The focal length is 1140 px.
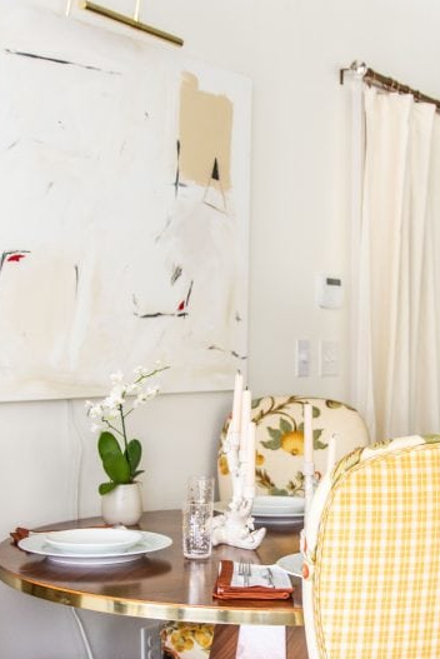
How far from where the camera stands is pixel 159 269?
3.09m

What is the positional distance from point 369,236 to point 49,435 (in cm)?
160

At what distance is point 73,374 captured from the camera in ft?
9.23

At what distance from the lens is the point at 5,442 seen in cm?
266

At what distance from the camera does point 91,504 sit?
9.49ft

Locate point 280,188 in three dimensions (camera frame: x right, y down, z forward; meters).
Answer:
(0.19, -0.44, 3.64)

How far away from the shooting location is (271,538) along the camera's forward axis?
2.57 meters

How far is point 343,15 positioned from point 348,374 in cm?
122

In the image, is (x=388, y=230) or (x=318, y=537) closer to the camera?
(x=318, y=537)

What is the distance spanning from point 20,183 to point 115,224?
1.08 feet

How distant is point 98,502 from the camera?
9.56 ft

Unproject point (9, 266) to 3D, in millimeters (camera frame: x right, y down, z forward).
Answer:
(-482, -141, 2660)

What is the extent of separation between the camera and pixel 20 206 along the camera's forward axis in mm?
2689

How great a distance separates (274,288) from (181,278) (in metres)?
0.53

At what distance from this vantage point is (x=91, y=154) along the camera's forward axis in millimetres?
2881

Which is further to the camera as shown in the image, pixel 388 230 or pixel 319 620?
pixel 388 230

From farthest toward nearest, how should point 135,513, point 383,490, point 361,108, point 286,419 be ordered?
1. point 361,108
2. point 286,419
3. point 135,513
4. point 383,490

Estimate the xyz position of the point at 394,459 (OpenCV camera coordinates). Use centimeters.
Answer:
(25, 18, 159)

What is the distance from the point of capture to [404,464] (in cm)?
159

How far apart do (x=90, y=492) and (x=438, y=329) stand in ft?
6.43

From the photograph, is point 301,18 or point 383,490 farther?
point 301,18

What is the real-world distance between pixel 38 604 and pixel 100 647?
0.91ft

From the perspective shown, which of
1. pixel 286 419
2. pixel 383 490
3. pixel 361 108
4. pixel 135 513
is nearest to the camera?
pixel 383 490
